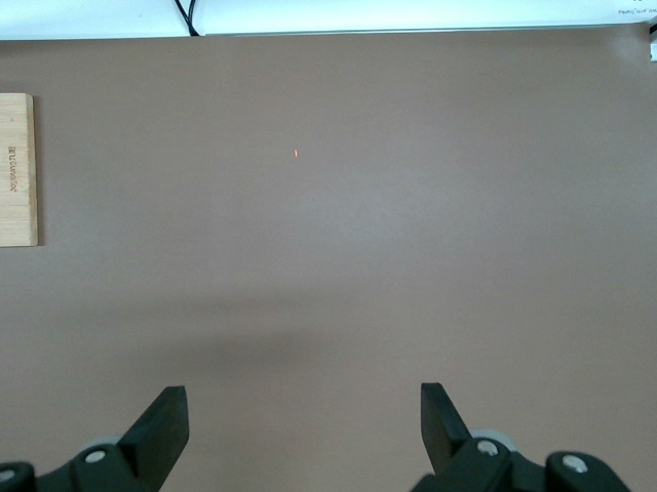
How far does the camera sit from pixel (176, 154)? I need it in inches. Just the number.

24.8

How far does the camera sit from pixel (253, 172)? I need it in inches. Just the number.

24.9

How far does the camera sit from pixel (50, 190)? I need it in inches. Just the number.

24.6

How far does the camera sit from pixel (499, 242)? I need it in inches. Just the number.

25.3

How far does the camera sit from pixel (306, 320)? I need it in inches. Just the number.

25.1

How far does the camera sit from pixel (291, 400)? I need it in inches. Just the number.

25.1

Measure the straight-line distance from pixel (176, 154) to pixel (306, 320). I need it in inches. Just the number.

13.3

